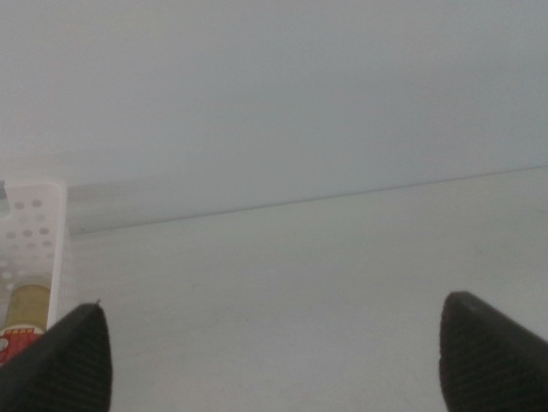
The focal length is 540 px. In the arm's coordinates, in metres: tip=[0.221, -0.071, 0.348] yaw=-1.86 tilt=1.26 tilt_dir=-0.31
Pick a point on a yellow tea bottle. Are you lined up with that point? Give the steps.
Yellow tea bottle: pixel (18, 329)
Spot straight below the gripper: below the image
Gap right in the image ≈ -0.194 m
Gap up in the image ≈ 0.223 m
Image right, in the arm's axes = (cos(yaw), sin(yaw)) = (cos(-1.86), sin(-1.86)) = (-0.285, -0.958)
Image up, in the arm's axes = (-sin(yaw), cos(yaw)) = (0.958, -0.285)
Move = gap right * image right + gap up * image up = -0.194 * (-0.285, -0.958) + 0.223 * (0.958, -0.285) = (0.269, 0.122) m
Goal = tip + move = (0.221, -0.071) + (0.269, 0.122) = (0.490, 0.051) m
Distance to move = sqrt(0.269^2 + 0.122^2) = 0.295 m
Lined up (within 0.02 m)? 0.295 >= 0.02, so no
